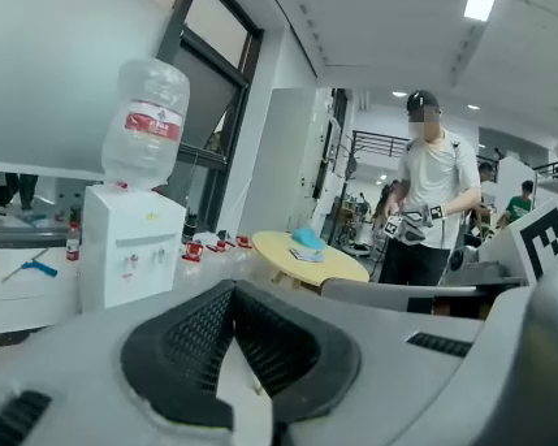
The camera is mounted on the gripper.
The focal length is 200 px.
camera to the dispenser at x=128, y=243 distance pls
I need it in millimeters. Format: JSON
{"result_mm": 517}
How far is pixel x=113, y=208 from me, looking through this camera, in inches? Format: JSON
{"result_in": 16.6}
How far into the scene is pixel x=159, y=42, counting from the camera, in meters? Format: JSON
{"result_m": 0.756}
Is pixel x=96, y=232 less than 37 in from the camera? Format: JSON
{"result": true}
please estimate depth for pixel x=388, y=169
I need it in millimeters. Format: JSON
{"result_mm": 6314}
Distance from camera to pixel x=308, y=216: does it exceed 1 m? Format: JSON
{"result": true}
